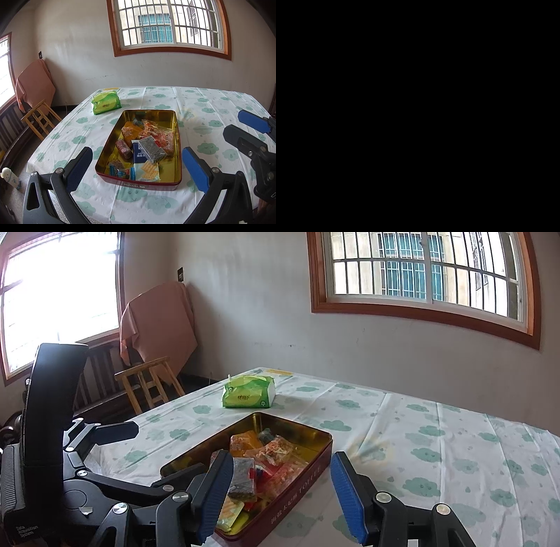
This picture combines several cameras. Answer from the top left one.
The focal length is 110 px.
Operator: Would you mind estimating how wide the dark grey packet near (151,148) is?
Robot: 3.7 cm
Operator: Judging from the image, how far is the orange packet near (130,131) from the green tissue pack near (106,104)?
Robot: 22.1 cm
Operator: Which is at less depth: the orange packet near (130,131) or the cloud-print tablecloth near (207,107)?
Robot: The orange packet
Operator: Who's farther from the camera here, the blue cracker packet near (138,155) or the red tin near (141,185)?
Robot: The blue cracker packet
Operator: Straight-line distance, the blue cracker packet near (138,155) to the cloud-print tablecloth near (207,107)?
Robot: 39.0 cm
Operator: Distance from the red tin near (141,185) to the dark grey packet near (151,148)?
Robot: 8.0 cm
